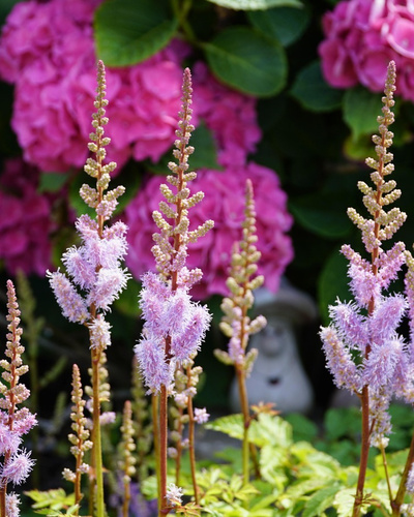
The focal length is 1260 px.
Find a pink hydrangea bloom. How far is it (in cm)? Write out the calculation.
Position in the image: (225, 226)
Edges: (127, 237), (291, 218)
Span in pixels = sqrt((291 - 127)^2 + (237 - 218)^2) = 165 px
True span ≈ 17.5 cm
Depth = focal length * true span / span in pixels = 1260 * 17.5 / 165 = 133.6 cm
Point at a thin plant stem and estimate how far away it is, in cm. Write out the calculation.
Position in the image: (191, 444)
Edges: (187, 368), (196, 504)
Span in pixels = sqrt((196 - 187)^2 + (504 - 368)^2) = 136 px
True span ≈ 10.6 cm
Depth = focal length * true span / span in pixels = 1260 * 10.6 / 136 = 98.2 cm
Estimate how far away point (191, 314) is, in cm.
86.9
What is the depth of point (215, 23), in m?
1.439
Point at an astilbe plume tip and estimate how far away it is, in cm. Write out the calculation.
Position in the image: (172, 276)
Edges: (156, 391), (187, 68)
Span in pixels = sqrt((187 - 156)^2 + (391 - 68)^2) = 324 px
True span ≈ 22.4 cm
Depth = focal length * true span / span in pixels = 1260 * 22.4 / 324 = 87.1 cm
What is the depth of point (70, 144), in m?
1.328
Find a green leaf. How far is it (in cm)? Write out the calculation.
Position in the image: (247, 61)
Edges: (204, 43), (285, 81)
Span in pixels = sqrt((285 - 204)^2 + (81 - 43)^2) = 89 px
True span ≈ 9.8 cm
Depth = focal length * true span / span in pixels = 1260 * 9.8 / 89 = 138.7 cm
